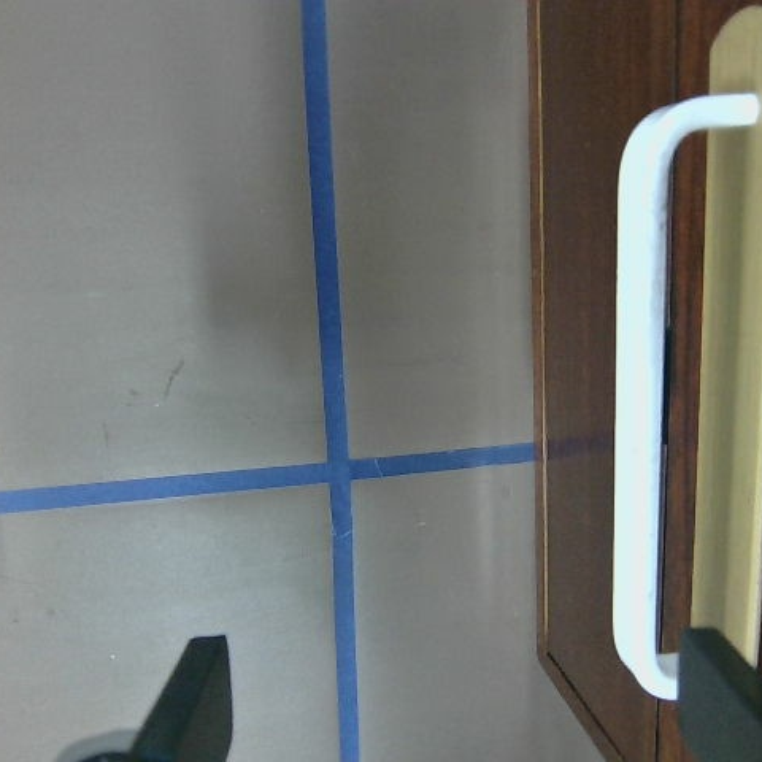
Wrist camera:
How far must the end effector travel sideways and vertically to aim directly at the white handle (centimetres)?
I'd say 5.1 cm right and 10.9 cm up.
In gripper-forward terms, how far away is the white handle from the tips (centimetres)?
3.2 cm ahead.
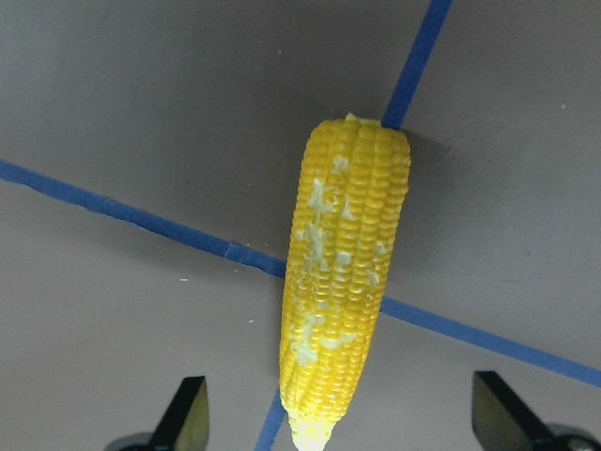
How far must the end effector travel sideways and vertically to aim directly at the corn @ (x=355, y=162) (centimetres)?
I'd say 0.9 cm right and 8.2 cm up.
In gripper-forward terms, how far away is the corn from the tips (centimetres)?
2.9 cm ahead.
